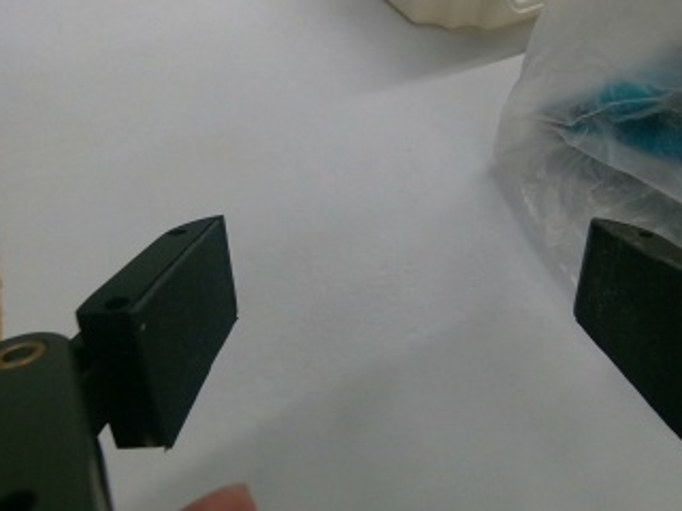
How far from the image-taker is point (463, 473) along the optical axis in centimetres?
12.7

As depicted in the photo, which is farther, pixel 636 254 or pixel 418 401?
pixel 418 401

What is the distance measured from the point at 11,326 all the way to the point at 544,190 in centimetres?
20.2

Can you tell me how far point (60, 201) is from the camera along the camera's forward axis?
19.5 centimetres

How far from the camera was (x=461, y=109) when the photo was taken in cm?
22.1

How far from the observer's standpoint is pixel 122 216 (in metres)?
0.188

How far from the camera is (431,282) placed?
16.4cm

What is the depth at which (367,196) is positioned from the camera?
0.189 m

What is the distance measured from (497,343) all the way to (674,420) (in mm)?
73

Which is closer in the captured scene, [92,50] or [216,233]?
[216,233]

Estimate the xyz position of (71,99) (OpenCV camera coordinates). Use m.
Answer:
(-0.131, -0.076, 0.234)

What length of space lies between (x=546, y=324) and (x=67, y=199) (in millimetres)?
191

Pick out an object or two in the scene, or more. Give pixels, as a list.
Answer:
- bag (672, 118)

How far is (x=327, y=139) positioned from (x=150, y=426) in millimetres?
157

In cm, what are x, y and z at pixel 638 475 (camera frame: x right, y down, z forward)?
(8.5, 6.3, 12.4)

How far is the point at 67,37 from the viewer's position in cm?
26.9

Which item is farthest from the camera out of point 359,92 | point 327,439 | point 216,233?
point 359,92

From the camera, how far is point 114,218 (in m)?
0.188
